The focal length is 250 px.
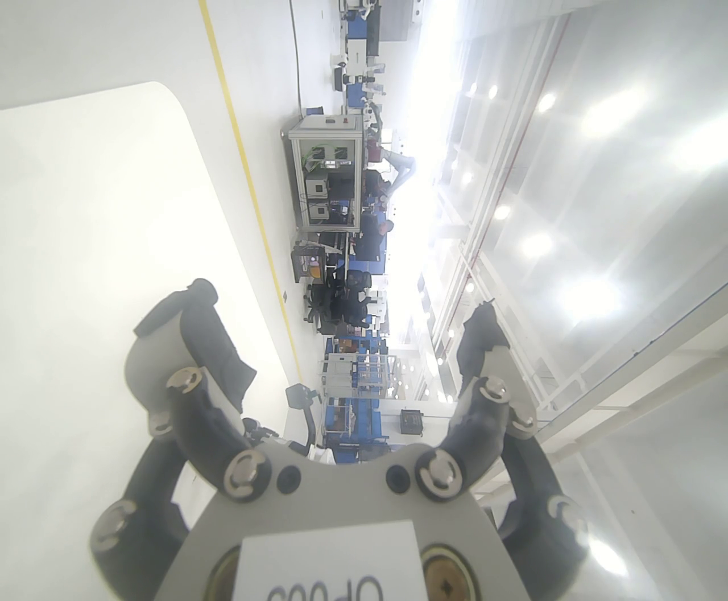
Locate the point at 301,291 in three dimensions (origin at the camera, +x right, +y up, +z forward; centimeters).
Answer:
(-74.9, 11.8, 390.6)

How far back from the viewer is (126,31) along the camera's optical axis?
0.991 metres

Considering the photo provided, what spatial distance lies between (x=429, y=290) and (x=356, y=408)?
4.096 m

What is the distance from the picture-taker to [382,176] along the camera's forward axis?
11.842ft

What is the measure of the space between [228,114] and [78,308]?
6.724ft

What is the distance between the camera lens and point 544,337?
16.378ft

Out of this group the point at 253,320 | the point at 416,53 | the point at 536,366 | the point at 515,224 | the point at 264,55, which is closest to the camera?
the point at 253,320

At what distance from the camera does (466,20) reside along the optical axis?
6.404m

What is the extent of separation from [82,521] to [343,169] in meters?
3.703

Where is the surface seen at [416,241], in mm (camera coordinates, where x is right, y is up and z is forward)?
(1908, 1655, 7272)

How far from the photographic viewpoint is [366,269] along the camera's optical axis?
440.5cm

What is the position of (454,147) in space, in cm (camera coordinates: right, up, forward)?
(296.8, 432.2, 724.6)

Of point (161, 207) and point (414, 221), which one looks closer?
point (161, 207)

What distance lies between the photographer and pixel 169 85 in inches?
47.83

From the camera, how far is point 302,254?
3379mm

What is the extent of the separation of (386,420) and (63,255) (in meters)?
7.378

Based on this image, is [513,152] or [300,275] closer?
[300,275]

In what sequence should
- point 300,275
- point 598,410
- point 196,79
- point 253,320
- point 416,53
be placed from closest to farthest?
1. point 253,320
2. point 196,79
3. point 300,275
4. point 598,410
5. point 416,53

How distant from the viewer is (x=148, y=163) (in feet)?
1.059

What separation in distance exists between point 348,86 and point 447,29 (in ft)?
9.283

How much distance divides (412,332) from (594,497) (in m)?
4.743

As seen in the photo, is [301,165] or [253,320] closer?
[253,320]

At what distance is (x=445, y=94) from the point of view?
22.893ft
